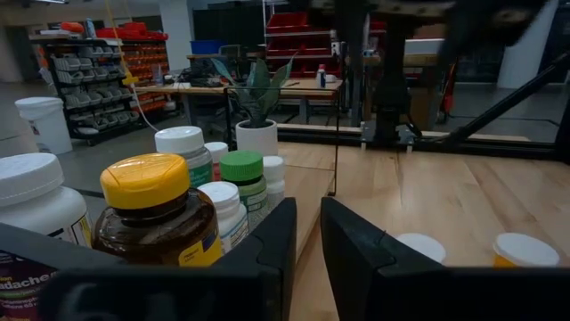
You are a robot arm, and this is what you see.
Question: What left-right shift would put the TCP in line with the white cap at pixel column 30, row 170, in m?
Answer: Left 0.175 m.

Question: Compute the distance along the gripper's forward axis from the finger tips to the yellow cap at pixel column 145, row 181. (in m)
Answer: Approx. 0.042 m.

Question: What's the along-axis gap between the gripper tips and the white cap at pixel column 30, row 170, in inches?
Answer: Approx. 2.9 in.

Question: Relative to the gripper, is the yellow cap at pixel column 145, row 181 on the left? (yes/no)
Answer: Yes.

